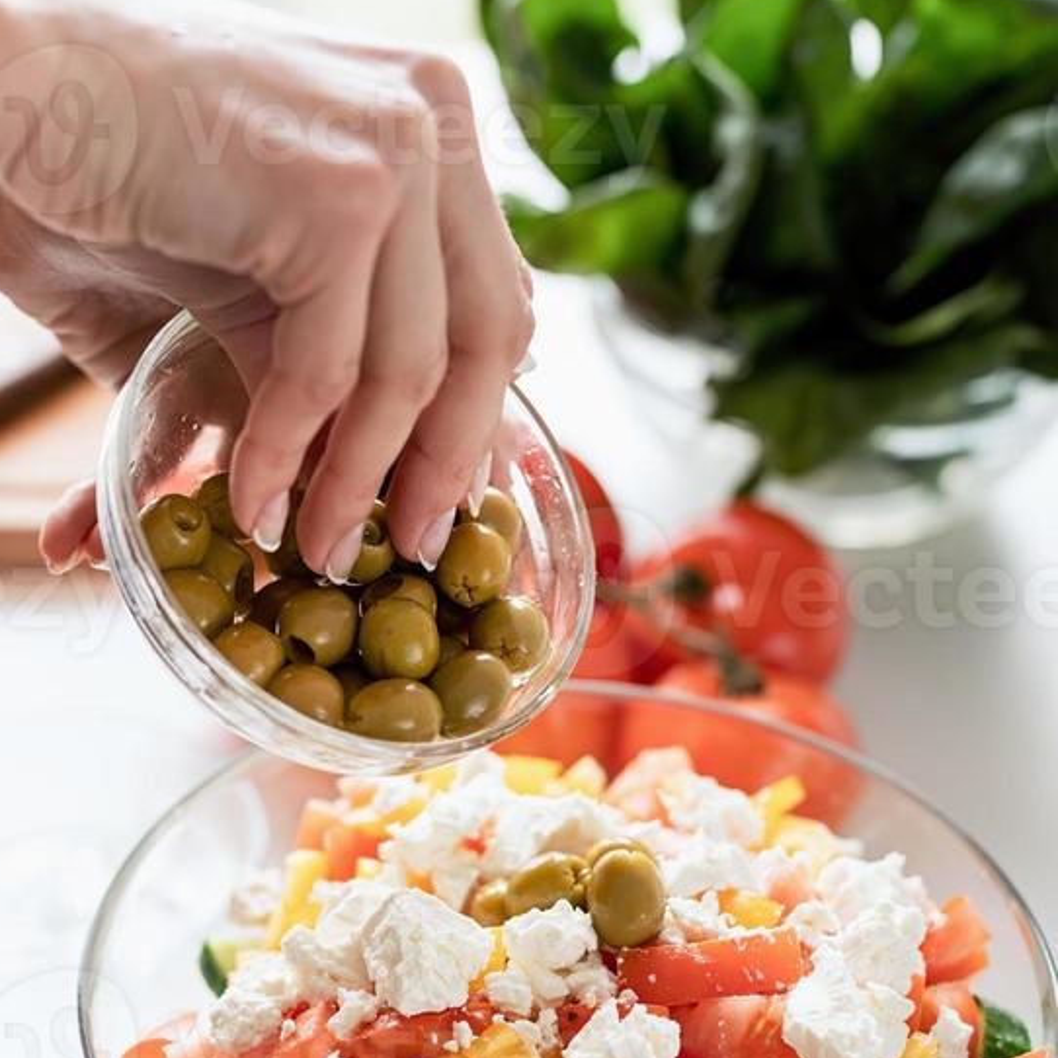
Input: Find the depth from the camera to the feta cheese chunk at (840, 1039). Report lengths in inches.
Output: 28.0
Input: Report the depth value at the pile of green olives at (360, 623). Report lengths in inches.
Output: 29.0
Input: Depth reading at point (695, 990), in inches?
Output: 28.8
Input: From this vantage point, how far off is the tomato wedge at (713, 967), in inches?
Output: 28.9
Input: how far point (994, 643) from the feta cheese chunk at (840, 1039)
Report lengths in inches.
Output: 13.3
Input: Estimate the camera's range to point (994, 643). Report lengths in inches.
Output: 40.2
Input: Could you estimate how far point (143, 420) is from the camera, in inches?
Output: 28.5
